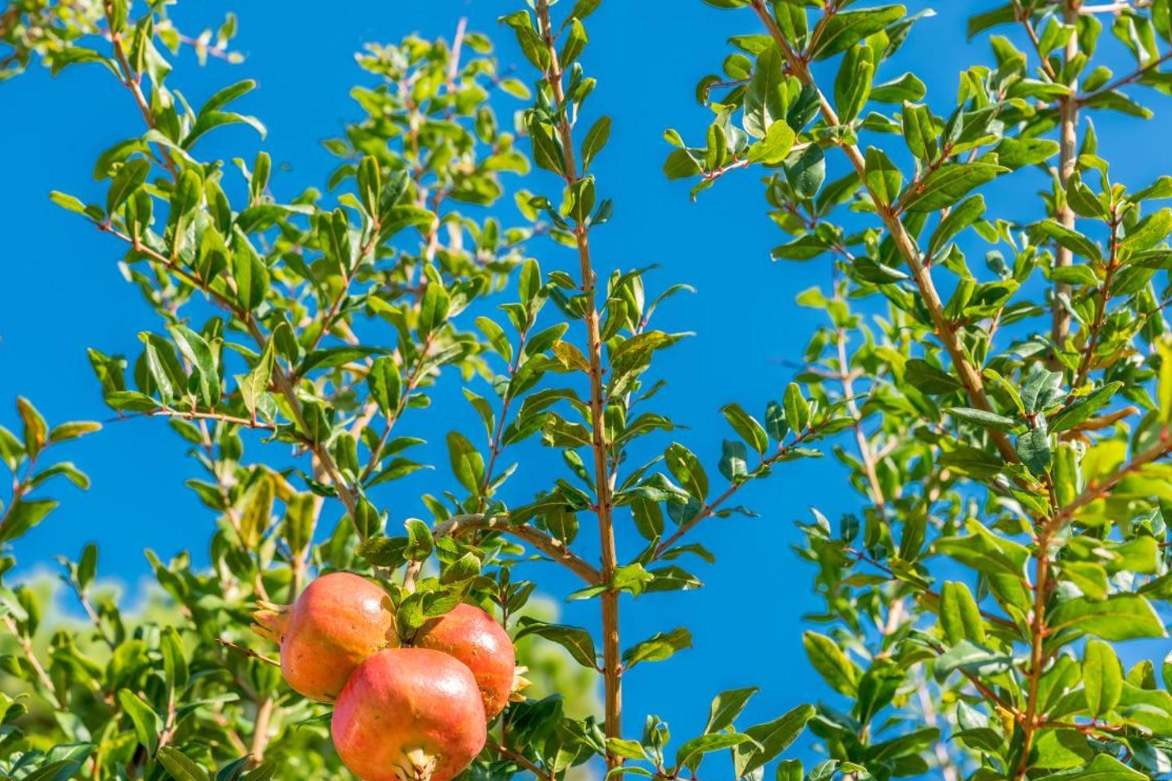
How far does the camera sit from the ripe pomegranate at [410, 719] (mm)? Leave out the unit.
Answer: 979
